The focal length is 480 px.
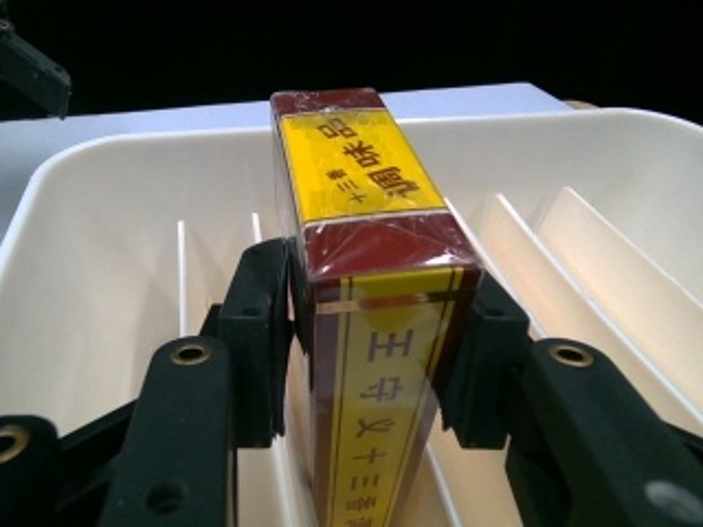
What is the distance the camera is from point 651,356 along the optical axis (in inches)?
6.43

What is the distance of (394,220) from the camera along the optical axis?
0.244ft

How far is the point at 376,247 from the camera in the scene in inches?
2.78

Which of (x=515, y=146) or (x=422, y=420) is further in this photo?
(x=515, y=146)

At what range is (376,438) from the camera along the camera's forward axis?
9.1 centimetres

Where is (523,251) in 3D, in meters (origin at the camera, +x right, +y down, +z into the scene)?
(0.062, -0.004, 0.178)

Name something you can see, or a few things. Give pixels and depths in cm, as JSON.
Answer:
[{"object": "box", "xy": [363, 187], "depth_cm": 7.9}, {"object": "bin", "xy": [77, 253], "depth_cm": 14.6}]

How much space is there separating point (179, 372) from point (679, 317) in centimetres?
15.8

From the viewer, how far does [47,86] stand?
190 millimetres

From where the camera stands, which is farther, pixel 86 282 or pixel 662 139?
pixel 662 139

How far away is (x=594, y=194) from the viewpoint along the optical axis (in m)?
0.211

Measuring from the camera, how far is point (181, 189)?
0.164 meters

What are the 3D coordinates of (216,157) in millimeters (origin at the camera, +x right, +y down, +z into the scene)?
(-47, -37, 161)

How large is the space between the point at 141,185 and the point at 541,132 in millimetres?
149

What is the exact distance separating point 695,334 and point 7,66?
0.272 metres

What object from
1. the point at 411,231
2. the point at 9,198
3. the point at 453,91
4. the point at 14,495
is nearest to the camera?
the point at 14,495

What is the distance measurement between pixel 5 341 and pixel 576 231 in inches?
7.60

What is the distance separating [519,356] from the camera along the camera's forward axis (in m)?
0.078
